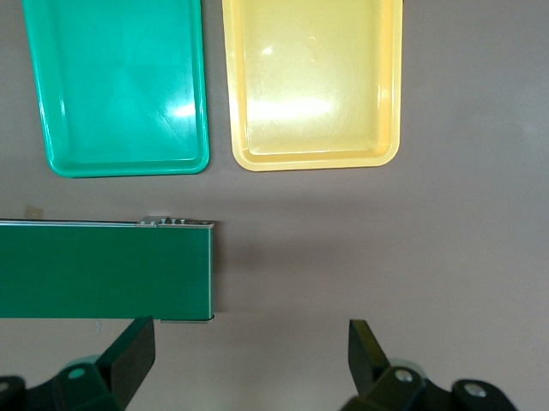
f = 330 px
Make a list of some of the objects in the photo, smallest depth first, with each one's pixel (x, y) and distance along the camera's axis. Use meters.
- green plastic tray: [48, 269]; 0.496 m
- green plastic tray: [120, 86]; 0.519 m
- yellow plastic tray: [313, 84]; 0.529 m

